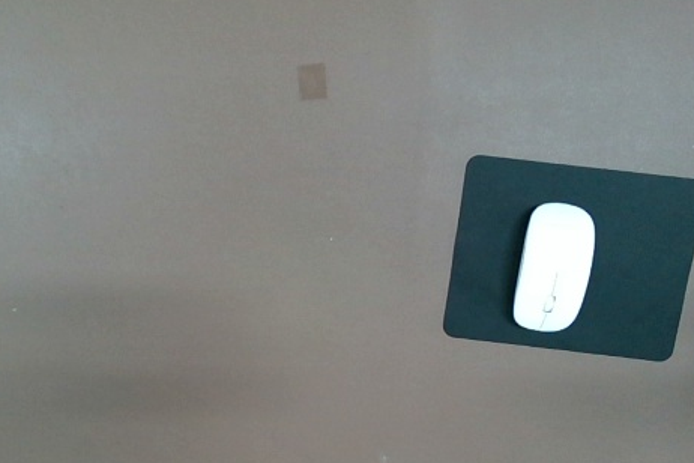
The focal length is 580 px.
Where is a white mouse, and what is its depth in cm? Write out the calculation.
Pixel: (559, 241)
Edges: (543, 332), (567, 205)
Span in pixels = sqrt((567 - 543)^2 + (332 - 205)^2) = 129 px
Actual span: about 11.0 cm
Distance = focal length * actual span / span in pixels = 580 * 11.0 / 129 = 49.5 cm
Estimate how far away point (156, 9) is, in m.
0.50
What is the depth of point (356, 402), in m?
0.54
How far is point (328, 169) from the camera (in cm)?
51.4
